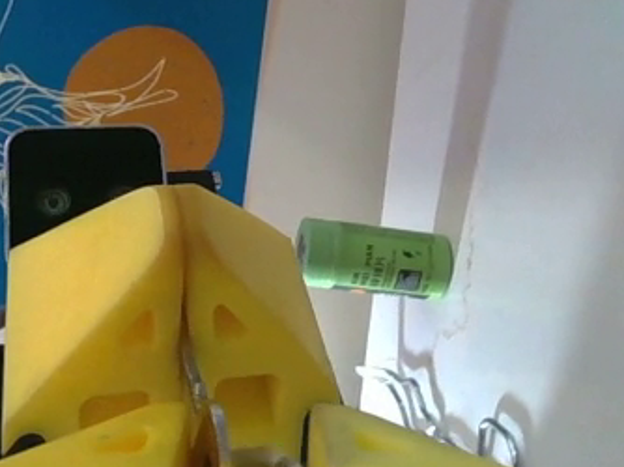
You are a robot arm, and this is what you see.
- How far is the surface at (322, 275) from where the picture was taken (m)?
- 0.53 metres from the camera.
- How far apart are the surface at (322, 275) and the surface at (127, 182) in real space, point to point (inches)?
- Estimated: 14 inches.
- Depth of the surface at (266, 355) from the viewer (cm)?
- Depth: 10 centimetres.
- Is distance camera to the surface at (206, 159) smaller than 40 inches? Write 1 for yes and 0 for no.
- 1
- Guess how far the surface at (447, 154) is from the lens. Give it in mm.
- Roughly 576 millimetres.
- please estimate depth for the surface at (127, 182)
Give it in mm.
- 195 millimetres, roughly.
